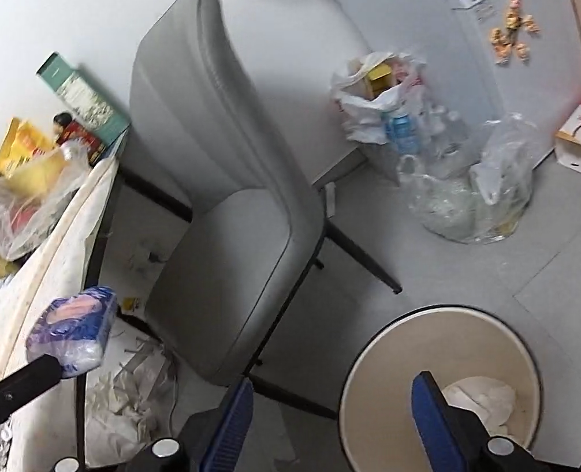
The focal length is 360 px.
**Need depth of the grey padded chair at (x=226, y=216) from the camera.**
81.9 cm

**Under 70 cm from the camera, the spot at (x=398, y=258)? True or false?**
false

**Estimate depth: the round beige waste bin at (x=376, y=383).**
43.3 cm

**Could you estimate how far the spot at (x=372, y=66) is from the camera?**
96.9 cm

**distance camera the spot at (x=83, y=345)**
16.5 cm

